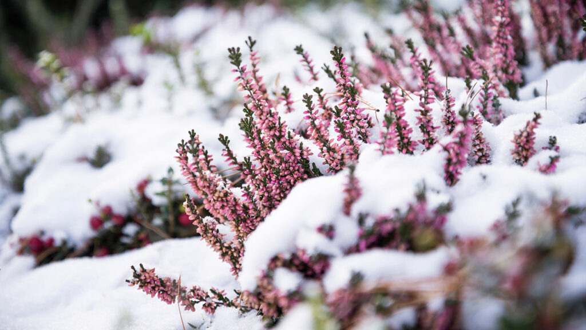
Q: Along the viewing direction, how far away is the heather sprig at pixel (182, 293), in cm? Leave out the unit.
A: 24.9
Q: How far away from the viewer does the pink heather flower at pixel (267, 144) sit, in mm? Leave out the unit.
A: 252
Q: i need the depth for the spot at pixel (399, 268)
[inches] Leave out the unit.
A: 7.6
